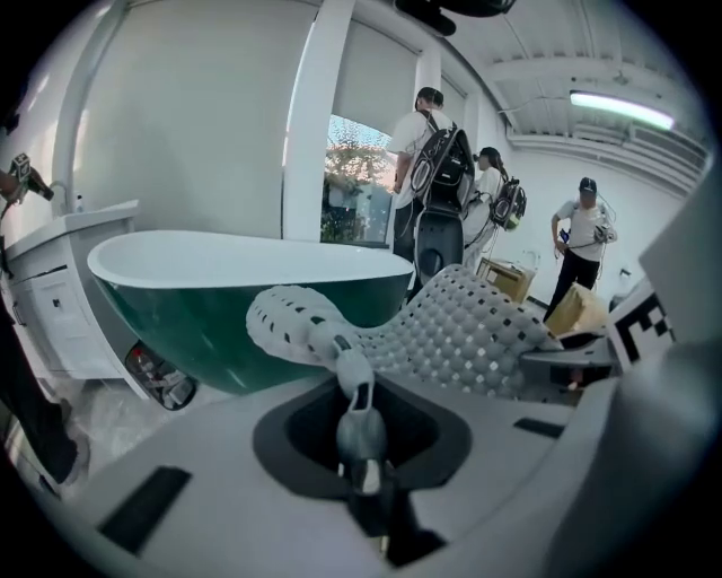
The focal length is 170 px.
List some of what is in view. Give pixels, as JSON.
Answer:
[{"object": "mat", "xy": [451, 333]}, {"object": "bathtub", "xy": [227, 295]}]

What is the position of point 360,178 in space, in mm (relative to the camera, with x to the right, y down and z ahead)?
(7, -872, 1208)

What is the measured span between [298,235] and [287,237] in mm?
68

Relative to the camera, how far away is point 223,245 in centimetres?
66.1

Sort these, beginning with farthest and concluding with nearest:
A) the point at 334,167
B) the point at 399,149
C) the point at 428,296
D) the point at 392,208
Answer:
the point at 392,208 → the point at 334,167 → the point at 399,149 → the point at 428,296

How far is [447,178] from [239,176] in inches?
45.26

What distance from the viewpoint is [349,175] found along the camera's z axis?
3.770 ft

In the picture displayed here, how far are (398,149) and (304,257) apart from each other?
2.622 ft

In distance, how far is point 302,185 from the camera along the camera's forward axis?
840mm

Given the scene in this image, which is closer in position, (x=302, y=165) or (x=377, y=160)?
(x=302, y=165)

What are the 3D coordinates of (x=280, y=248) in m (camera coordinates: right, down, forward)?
(-0.408, -0.207, 0.819)

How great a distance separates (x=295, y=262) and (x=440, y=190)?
2.886ft

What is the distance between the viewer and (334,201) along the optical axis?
119.6 cm

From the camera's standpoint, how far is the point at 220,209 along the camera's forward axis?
76.3cm

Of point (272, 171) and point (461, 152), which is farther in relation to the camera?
point (272, 171)

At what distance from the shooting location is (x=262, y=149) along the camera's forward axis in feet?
2.42

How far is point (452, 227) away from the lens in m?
0.86

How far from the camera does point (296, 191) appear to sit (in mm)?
838
